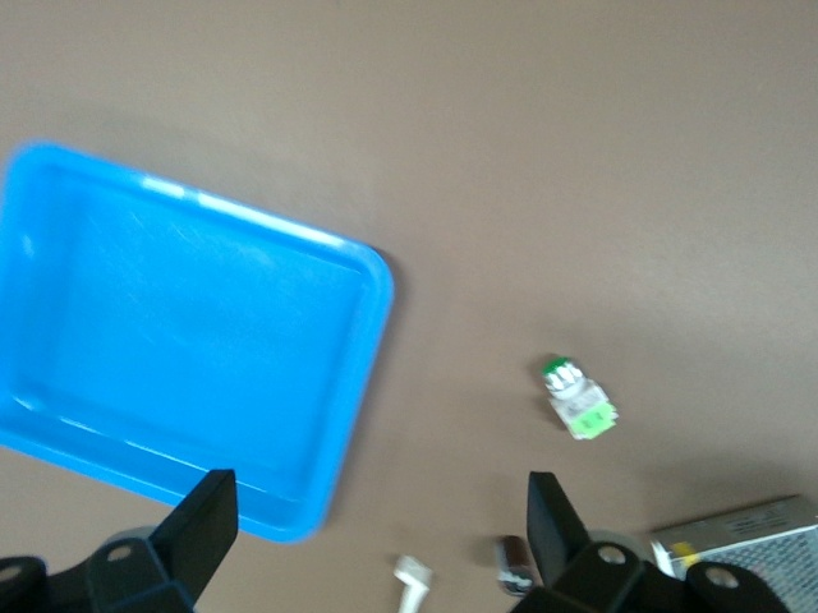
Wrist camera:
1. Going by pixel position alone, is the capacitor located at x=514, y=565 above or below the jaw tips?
below
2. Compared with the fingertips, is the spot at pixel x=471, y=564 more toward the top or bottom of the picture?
bottom
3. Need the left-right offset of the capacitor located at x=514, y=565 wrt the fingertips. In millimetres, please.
right by 92
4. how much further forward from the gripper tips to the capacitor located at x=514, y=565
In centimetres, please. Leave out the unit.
22.0
